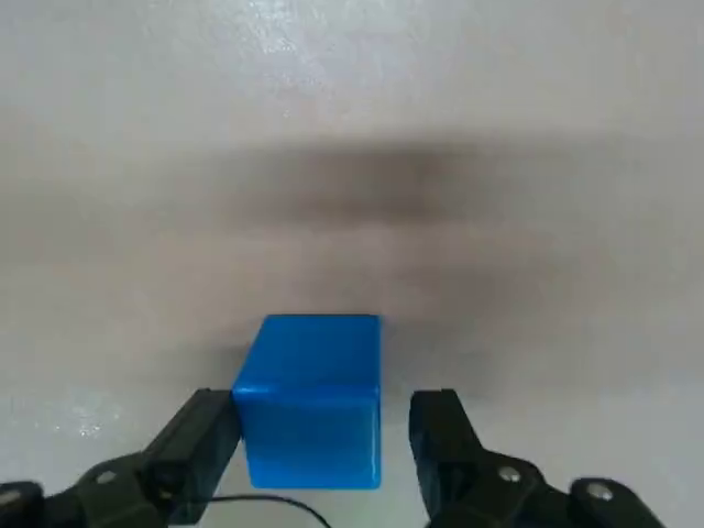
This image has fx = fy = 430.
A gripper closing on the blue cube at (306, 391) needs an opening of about 47 mm.
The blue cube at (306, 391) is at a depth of 139 mm.
